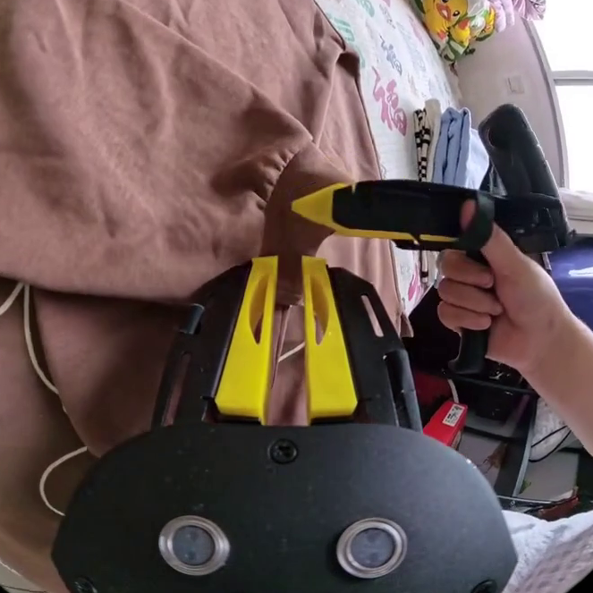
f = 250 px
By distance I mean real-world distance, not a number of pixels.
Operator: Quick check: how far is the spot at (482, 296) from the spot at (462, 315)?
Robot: I'd say 2.0cm.
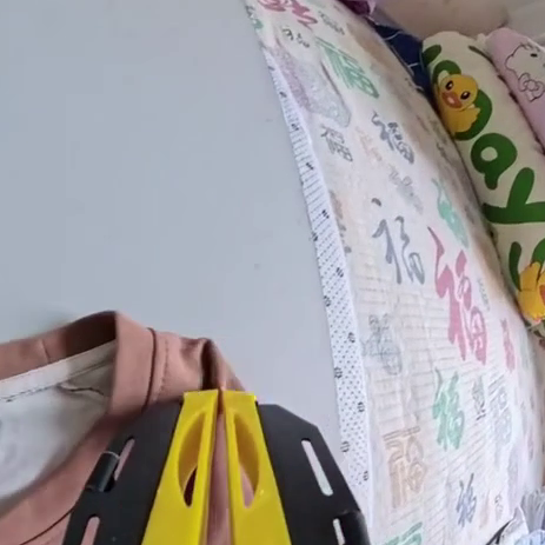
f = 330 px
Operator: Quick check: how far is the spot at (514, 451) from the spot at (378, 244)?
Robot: I'd say 67.2cm.
